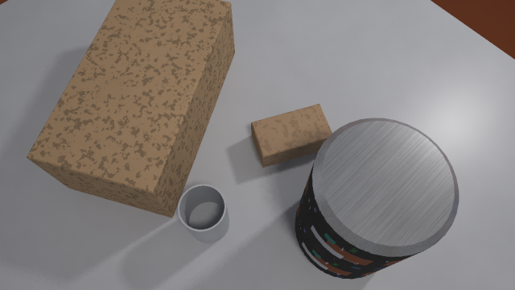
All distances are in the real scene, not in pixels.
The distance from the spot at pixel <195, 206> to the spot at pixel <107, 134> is 83 mm.
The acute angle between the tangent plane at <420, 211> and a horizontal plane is 0°.
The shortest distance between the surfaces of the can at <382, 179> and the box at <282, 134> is 27 mm.
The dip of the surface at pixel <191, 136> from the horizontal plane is 90°.
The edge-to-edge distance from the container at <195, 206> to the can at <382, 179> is 48 mm.
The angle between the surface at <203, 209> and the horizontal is 0°.
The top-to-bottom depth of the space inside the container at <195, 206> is 36 mm.
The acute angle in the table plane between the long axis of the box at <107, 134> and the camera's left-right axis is 74°.
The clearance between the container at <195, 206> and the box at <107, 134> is 12 mm.
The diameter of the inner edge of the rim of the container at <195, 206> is 29 mm.
